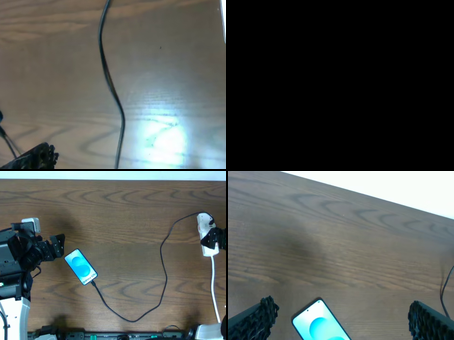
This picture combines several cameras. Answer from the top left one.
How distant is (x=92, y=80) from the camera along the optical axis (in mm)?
352

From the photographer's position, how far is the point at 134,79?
1.037 feet

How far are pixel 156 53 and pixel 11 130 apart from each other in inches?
15.03

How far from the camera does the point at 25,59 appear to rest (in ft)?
1.352

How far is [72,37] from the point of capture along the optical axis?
351mm

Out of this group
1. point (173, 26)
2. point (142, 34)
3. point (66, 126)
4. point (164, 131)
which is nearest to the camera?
point (173, 26)

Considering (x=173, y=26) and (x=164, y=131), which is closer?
(x=173, y=26)

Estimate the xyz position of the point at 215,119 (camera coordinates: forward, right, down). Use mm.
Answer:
(272, 152, 52)

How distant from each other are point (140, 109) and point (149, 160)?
0.311 ft

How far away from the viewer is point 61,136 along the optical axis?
41.8cm

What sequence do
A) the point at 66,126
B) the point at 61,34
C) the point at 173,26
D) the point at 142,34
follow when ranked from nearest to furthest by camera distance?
the point at 173,26
the point at 142,34
the point at 61,34
the point at 66,126

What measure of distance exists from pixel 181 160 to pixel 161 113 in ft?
0.286

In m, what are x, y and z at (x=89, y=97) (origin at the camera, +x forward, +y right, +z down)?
(0.364, -0.041, 0.023)

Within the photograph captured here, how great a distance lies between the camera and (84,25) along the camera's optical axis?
0.335 m

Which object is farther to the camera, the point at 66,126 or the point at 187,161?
the point at 66,126

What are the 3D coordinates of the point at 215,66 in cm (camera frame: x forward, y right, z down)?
(25.5, 14.4, -2.6)

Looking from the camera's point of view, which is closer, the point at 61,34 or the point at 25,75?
the point at 61,34

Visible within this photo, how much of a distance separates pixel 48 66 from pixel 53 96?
0.058 meters

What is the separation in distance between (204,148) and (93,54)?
0.776 feet

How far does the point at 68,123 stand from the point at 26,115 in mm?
108

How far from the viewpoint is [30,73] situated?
415 millimetres

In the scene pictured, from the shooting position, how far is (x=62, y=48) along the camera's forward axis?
1.202 ft

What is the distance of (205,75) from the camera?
264 mm
